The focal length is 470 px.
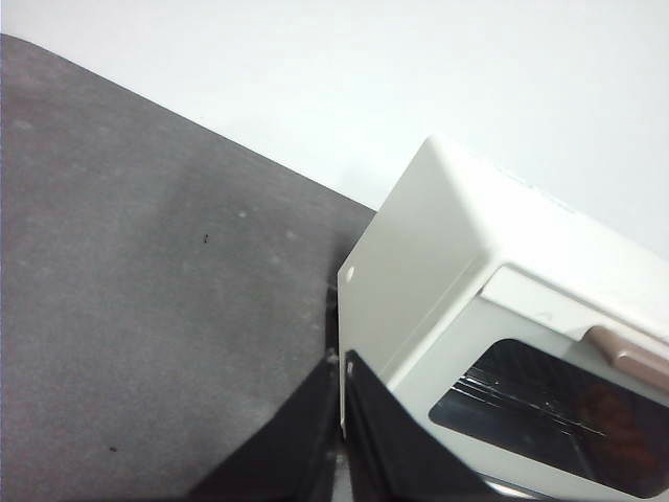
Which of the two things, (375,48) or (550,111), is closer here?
(375,48)

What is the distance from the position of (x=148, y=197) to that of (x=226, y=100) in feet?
0.824

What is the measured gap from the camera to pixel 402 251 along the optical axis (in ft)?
1.212

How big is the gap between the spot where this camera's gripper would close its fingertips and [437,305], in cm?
17.4

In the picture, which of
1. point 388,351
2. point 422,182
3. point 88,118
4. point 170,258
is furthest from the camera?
point 88,118

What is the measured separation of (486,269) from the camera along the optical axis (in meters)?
0.260

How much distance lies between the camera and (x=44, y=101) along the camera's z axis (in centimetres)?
54.8

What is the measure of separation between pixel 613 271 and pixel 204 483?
340 mm

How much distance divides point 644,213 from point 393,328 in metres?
0.667

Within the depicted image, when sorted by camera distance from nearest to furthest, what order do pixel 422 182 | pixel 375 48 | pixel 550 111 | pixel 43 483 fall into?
pixel 43 483
pixel 422 182
pixel 375 48
pixel 550 111

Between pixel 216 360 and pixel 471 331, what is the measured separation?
0.202 metres

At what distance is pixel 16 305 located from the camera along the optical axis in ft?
1.066

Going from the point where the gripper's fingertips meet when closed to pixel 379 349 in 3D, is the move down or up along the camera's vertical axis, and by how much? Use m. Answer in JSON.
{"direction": "down", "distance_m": 0.040}

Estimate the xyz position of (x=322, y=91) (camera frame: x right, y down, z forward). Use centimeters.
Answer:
(-2.9, -23.1, 68.4)

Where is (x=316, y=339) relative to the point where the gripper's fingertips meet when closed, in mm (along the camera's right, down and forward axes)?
(-26, 55, 333)

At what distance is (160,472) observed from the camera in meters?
0.286

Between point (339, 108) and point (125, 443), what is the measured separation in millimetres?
538

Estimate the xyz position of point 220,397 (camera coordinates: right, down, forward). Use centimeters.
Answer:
(-9.0, 10.7, 34.9)

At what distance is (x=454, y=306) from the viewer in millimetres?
275

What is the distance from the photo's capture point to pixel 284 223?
23.85 inches

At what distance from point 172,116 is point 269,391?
473 mm

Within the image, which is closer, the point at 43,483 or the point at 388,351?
the point at 43,483

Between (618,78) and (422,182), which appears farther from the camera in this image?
(618,78)

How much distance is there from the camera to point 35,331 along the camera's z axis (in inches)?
12.50

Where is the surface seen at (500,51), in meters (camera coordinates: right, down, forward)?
(0.216, -0.274, 0.654)

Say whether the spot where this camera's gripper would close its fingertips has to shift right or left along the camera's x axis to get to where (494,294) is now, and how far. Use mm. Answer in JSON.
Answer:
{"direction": "right", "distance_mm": 85}

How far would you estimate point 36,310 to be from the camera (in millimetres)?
330
